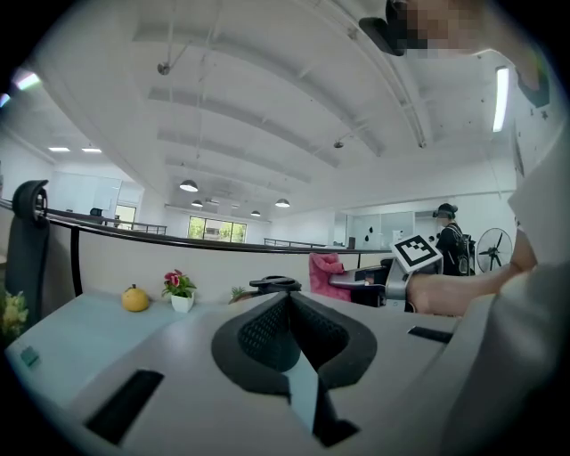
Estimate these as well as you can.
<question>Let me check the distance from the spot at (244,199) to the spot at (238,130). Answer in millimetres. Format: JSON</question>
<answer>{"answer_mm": 3336}</answer>
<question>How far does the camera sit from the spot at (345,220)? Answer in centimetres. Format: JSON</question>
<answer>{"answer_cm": 530.7}</answer>
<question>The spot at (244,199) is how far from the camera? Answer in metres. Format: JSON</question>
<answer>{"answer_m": 5.957}</answer>
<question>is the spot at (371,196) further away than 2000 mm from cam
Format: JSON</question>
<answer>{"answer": true}</answer>
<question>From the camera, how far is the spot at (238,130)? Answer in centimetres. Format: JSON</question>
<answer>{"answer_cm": 292.0}</answer>
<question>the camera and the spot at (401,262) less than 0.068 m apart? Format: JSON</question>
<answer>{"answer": false}</answer>
